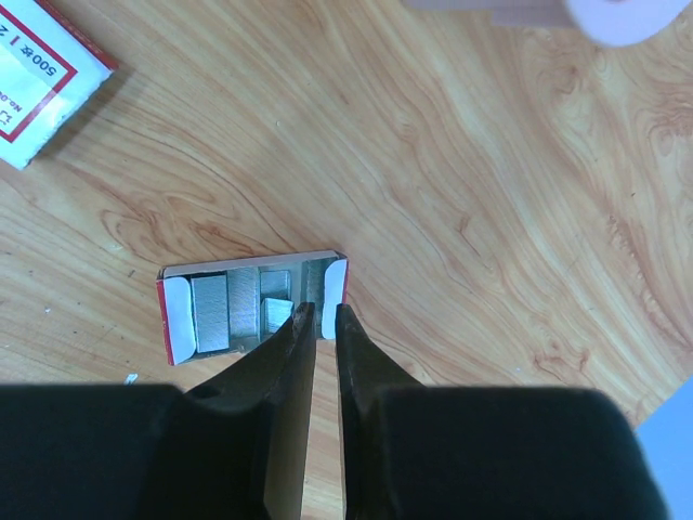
1. What's the camera depth reading for the spot at (366, 139) in inches?
6.4 inches
2. Identify the one closer to the camera: the spot at (409, 29) or the spot at (106, 33).
the spot at (106, 33)
3. Next, the distance between the spot at (366, 139) and the spot at (171, 291). I need it in inches.
3.6 inches
4. Does the camera see the spot at (393, 198) from a shorter distance than the spot at (171, 291)? Reply YES or NO.
NO
5. Checking: how far is the spot at (248, 124) from my camera right now in inches?
5.7 inches
6. Give the depth of the spot at (574, 270) relative to the camera. I need it in inches.
9.4 inches
